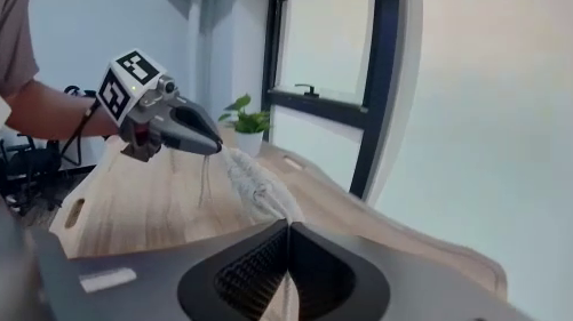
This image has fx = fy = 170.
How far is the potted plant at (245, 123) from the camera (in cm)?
61.5
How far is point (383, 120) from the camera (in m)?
0.654
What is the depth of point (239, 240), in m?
0.079
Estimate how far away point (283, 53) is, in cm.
118.3
